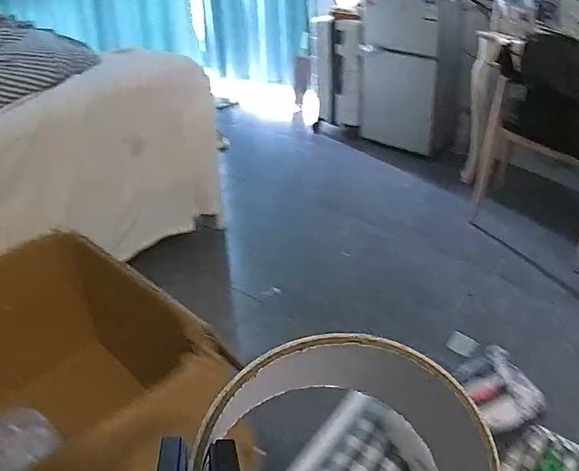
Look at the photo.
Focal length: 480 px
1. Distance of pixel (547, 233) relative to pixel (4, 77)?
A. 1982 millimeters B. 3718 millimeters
A.
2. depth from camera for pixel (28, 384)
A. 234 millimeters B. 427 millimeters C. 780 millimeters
B.
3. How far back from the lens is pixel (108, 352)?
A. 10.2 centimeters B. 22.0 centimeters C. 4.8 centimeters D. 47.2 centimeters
D.
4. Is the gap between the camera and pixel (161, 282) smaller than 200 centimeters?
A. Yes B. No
A.
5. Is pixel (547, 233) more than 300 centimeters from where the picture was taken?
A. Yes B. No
B.
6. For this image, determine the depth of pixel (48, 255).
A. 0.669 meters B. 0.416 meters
B.
